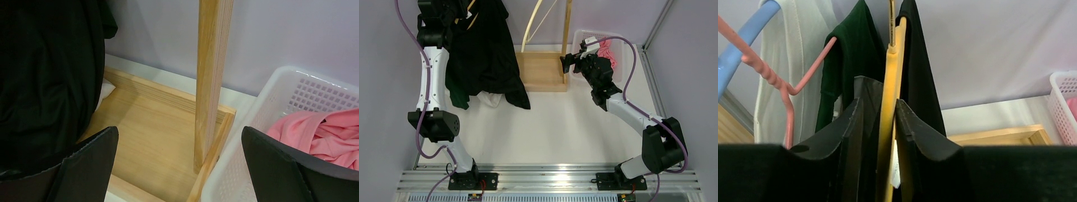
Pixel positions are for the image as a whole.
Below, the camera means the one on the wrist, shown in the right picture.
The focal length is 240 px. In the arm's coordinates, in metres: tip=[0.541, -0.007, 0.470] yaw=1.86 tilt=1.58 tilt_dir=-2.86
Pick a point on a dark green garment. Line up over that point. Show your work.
Dark green garment: pixel (855, 48)
Spot straight below the gripper: (880, 105)
Offset right in the image ≈ -0.028 m
Offset up in the image ≈ 0.108 m
Image right, in the arm's axes = (cos(yaw), sin(yaw)) = (cos(1.86), sin(1.86)) = (-0.285, 0.958)
Image up, in the arm's axes = (-sin(yaw), cos(yaw)) = (-0.958, -0.285)
Move = offset right * image right + offset up * image up = -0.028 * (-0.285, 0.958) + 0.108 * (-0.958, -0.285) = (-0.095, -0.058) m
New position = tip + move = (0.541, -0.007) + (-0.095, -0.058) = (0.446, -0.065) m
Length of the move = sqrt((-0.095)^2 + (-0.058)^2) = 0.111 m
Lined up before moving (within 0.02 m)? 0.111 >= 0.02, so no
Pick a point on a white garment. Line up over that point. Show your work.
White garment: pixel (797, 48)
Spot straight below the gripper: (880, 105)
Offset right in the image ≈ -0.066 m
Offset up in the image ≈ 0.054 m
Image right, in the arm's axes = (cos(yaw), sin(yaw)) = (cos(1.86), sin(1.86)) = (-0.285, 0.958)
Image up, in the arm's axes = (-sin(yaw), cos(yaw)) = (-0.958, -0.285)
Move = offset right * image right + offset up * image up = -0.066 * (-0.285, 0.958) + 0.054 * (-0.958, -0.285) = (-0.033, -0.079) m
New position = tip + move = (0.541, -0.007) + (-0.033, -0.079) = (0.508, -0.086) m
Length of the move = sqrt((-0.033)^2 + (-0.079)^2) = 0.086 m
Lined up before moving (within 0.02 m)? 0.086 >= 0.02, so no
